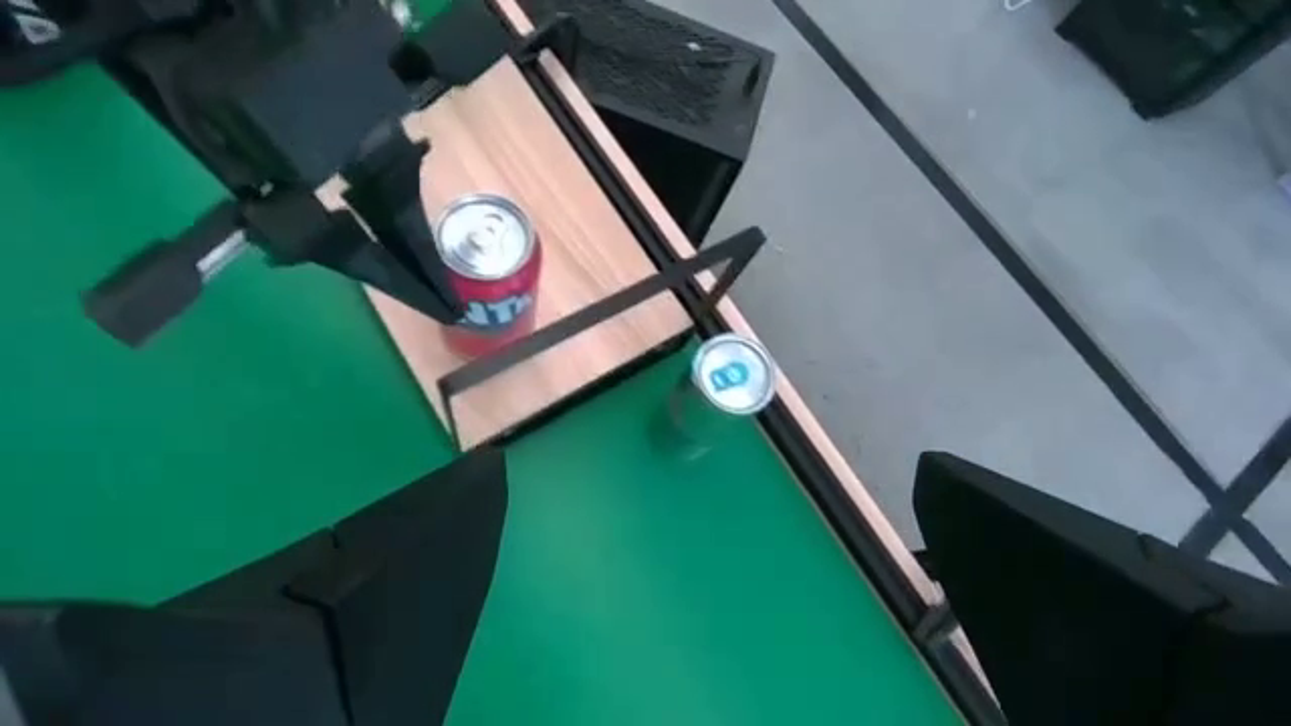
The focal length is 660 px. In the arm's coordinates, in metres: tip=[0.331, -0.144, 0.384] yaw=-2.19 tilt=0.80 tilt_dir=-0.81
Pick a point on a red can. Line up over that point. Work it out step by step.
Red can: pixel (485, 261)
Spot straight below the gripper: (560, 618)
Offset right in the picture ≈ -0.063 m
Offset up in the picture ≈ 0.168 m
Picture right, in the arm's axes = (cos(yaw), sin(yaw)) = (cos(-2.19), sin(-2.19)) = (-0.580, -0.814)
Picture up, in the arm's axes = (-sin(yaw), cos(yaw)) = (0.814, -0.580)
Move = offset right × picture right + offset up × picture up = -0.063 × (-0.580, -0.814) + 0.168 × (0.814, -0.580) = (0.173, -0.046) m
Target = tip + move = (0.331, -0.144) + (0.173, -0.046) = (0.504, -0.190) m
Distance to move = √(0.173² + (-0.046)²) = 0.179 m
Lined up to begin with (within 0.02 m)? 0.179 ≥ 0.02, so no
